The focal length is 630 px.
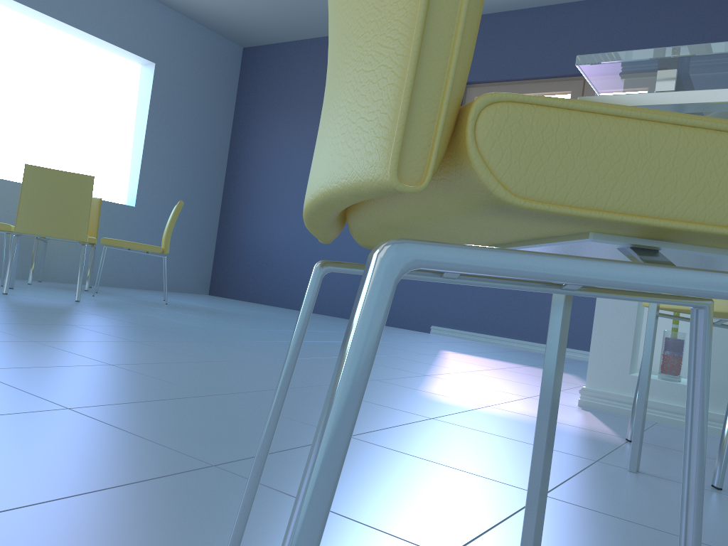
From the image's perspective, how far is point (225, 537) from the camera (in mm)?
697

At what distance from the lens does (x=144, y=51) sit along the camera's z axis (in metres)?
5.40

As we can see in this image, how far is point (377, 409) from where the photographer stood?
5.10 feet

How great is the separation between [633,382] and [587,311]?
2327 millimetres

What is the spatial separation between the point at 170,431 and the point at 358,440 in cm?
35

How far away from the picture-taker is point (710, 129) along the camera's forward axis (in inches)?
8.8

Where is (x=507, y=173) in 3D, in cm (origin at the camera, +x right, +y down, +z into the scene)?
(5, -3, 21)

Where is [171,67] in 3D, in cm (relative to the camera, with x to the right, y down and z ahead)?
(-172, -184, 564)

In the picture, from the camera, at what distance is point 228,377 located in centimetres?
172

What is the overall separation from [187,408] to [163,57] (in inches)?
197

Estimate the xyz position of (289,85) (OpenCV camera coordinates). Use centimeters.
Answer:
(-70, -176, 592)

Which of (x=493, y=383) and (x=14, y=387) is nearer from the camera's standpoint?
(x=14, y=387)

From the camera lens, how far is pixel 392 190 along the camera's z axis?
22cm

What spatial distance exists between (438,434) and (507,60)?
3.99 metres

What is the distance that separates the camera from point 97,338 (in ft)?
6.98

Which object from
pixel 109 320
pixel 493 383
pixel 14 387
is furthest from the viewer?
pixel 109 320

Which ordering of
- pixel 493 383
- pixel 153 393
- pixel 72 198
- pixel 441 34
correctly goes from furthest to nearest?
1. pixel 72 198
2. pixel 493 383
3. pixel 153 393
4. pixel 441 34

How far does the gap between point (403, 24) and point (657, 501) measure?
3.57 feet

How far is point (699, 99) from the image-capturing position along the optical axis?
2.22ft

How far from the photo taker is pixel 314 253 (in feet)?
18.3

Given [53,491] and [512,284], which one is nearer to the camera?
[512,284]

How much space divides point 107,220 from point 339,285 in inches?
79.2

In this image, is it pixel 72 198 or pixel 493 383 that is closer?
pixel 493 383
